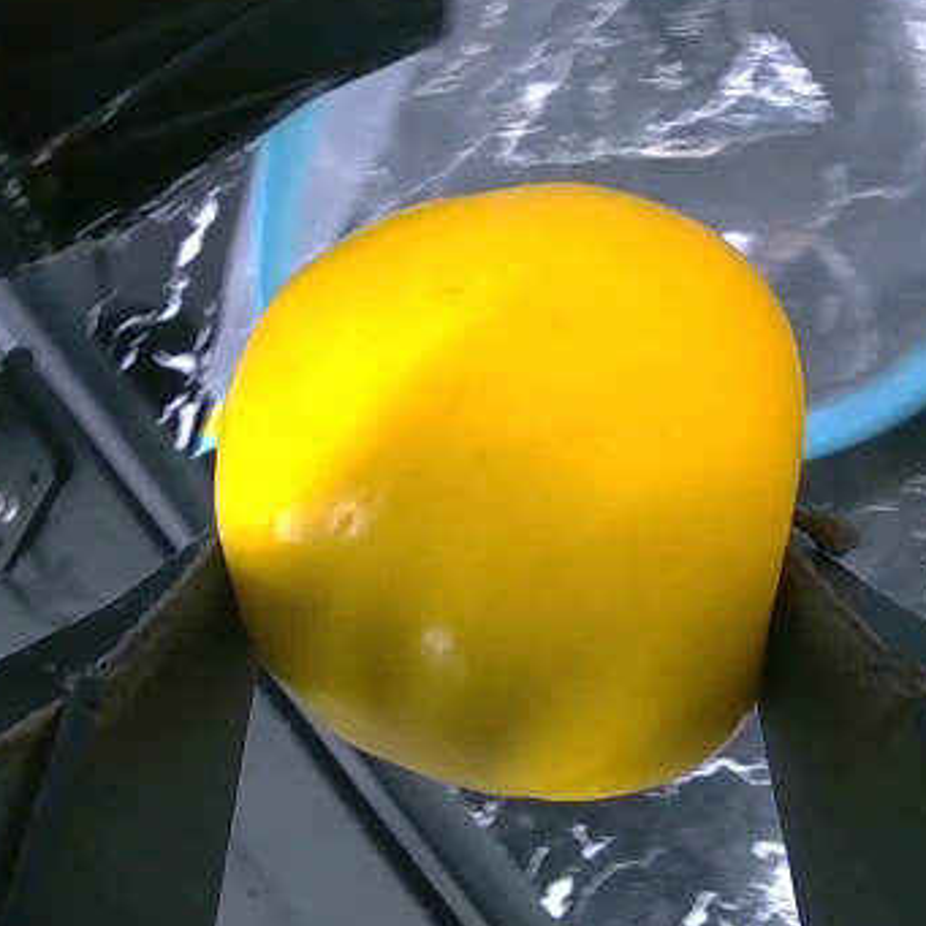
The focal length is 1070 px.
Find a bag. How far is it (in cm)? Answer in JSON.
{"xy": [758, 1], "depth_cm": 31.0}
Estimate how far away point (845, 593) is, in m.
0.111
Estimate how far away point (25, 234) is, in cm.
15.3
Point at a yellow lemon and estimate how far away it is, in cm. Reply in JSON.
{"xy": [511, 433], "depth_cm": 10.9}
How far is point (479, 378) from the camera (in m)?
0.111
